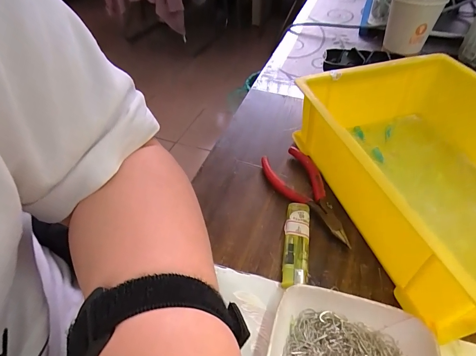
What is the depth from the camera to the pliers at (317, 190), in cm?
29.0
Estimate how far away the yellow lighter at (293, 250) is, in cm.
25.5
